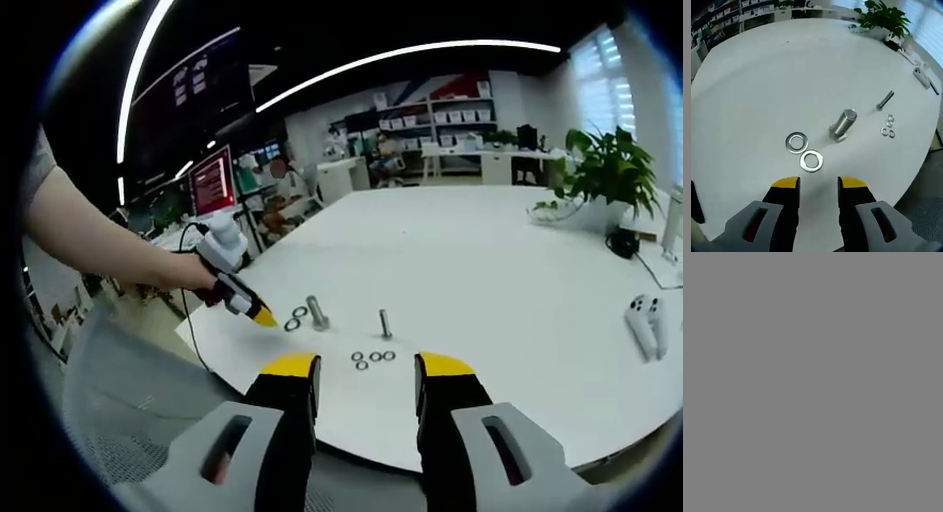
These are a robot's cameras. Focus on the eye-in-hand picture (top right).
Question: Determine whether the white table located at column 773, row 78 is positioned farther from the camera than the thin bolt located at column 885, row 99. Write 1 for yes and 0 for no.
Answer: 1

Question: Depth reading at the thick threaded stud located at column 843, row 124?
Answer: ~15.1 cm

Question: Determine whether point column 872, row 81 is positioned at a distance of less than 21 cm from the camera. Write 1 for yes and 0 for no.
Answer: 0

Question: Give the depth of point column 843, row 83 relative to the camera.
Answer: ~25.4 cm

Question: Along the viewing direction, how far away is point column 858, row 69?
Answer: ~29.2 cm

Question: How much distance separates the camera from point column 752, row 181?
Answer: ~14.5 cm

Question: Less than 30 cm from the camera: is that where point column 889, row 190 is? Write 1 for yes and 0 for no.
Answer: 1

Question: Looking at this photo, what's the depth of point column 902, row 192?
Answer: ~15.1 cm

